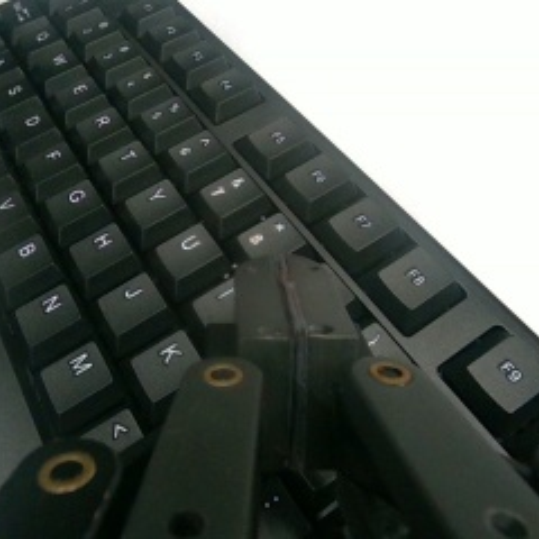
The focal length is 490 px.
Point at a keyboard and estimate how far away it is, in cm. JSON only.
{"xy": [93, 162], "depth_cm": 14.7}
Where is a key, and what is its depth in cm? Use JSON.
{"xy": [133, 308], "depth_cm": 11.8}
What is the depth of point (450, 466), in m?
0.051
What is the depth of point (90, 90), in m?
0.162
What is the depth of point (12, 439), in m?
0.107
